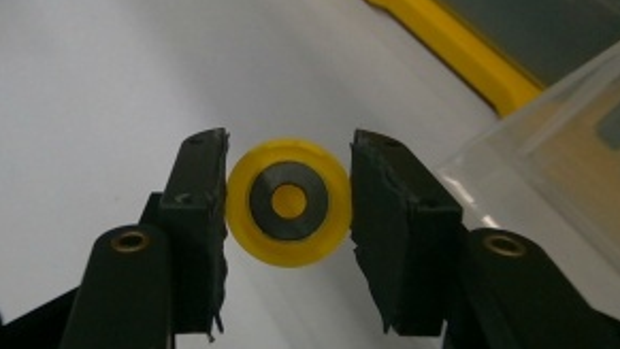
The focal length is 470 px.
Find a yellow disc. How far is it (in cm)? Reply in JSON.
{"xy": [297, 252], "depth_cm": 8.9}
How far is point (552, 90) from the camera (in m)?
0.12
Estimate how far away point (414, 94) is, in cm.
23.4
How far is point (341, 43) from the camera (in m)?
0.25
